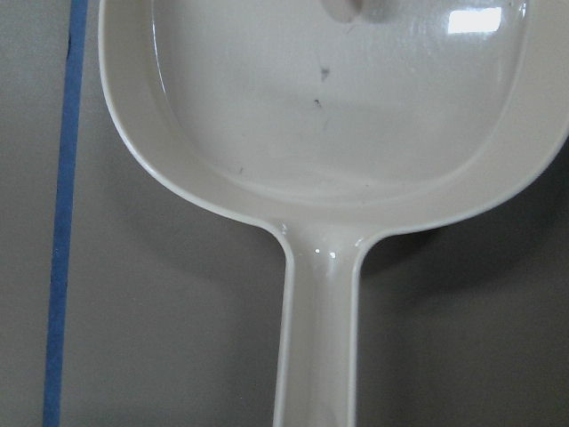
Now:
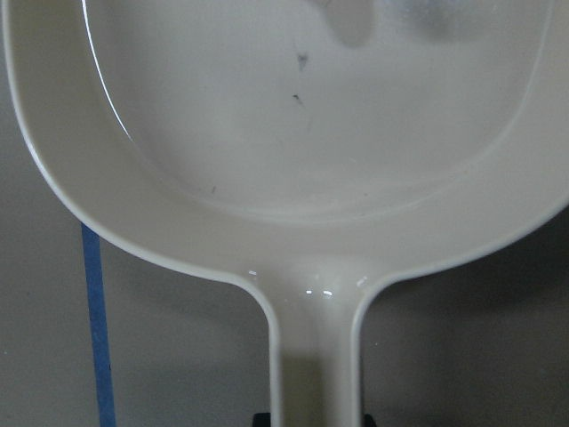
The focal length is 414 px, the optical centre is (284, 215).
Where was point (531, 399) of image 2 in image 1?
[445, 329]
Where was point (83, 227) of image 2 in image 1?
[61, 145]
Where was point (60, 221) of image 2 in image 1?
[38, 137]
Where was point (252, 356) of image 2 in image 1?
[209, 278]
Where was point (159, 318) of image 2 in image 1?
[124, 238]
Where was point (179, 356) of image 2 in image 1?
[138, 275]
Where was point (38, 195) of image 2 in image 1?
[21, 111]
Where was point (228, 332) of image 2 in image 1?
[189, 255]
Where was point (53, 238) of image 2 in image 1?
[29, 154]
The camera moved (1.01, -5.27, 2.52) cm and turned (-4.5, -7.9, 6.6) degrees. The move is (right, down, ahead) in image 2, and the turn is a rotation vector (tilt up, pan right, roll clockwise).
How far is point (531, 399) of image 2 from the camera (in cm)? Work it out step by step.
Match in image 1: (445, 329)
Lens distortion: small
Without the rotation = (445, 329) rotated by (4.5, 7.9, -6.6) degrees = (522, 278)
Disparity in y = 278 - 399 = -121 px
Pixels from centre = 278 - 215 = 63 px
Depth = (focal length * move down - pixels from centre * move ahead) / disparity = (414 * (-5.27) - 63 * 2.52) / (-121) = (-2181.78 - 158.76) / (-121) = -2340.54 / (-121) = 19.3 cm
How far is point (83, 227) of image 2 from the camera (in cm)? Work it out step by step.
Match in image 1: (61, 145)
Lens distortion: small
Without the rotation = (61, 145) rotated by (4.5, 7.9, -6.6) degrees = (120, 138)
Disparity in y = 138 - 227 = -89 px
Pixels from centre = 138 - 215 = -77 px
Depth = (focal length * move down - pixels from centre * move ahead) / disparity = (414 * (-5.27) - (-77) * 2.52) / (-89) = (-2181.78 - (-194.04)) / (-89) = -1987.74 / (-89) = 22.3 cm
